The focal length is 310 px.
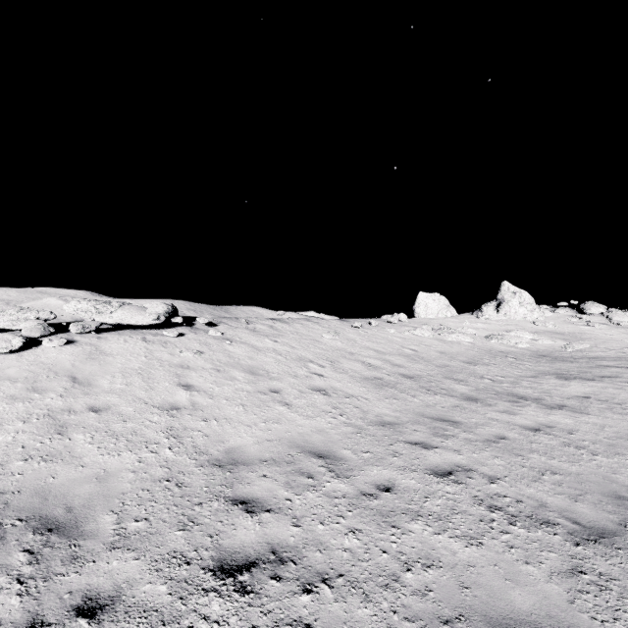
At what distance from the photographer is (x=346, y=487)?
211 inches

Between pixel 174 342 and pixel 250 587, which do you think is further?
pixel 174 342

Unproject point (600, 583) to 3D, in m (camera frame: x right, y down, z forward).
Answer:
(3.49, 3.28, 3.83)

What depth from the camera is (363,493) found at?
5.24 metres

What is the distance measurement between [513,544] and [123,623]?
4.83 metres

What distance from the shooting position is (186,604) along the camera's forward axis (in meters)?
3.18

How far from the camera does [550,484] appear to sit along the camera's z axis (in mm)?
5938

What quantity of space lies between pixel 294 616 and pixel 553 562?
11.3 ft

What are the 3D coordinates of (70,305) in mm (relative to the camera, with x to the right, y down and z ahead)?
(-8463, -289, 10898)

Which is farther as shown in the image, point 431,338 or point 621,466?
point 431,338

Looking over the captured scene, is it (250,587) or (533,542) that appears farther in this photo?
(533,542)

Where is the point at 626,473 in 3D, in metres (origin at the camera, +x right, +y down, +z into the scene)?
(6.43, 3.28, 6.46)

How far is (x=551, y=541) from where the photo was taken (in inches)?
177

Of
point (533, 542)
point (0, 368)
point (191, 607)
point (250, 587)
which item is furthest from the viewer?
point (0, 368)

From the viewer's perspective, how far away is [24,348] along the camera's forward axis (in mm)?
8242

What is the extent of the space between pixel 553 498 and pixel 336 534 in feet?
13.3

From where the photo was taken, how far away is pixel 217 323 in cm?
1477

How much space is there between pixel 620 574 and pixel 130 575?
5.91 m

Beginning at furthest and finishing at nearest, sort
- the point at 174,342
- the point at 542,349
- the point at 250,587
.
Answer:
the point at 542,349, the point at 174,342, the point at 250,587

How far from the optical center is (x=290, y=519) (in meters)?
4.50

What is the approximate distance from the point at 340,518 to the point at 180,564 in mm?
2197

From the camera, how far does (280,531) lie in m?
4.27

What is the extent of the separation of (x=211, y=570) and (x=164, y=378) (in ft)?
18.4
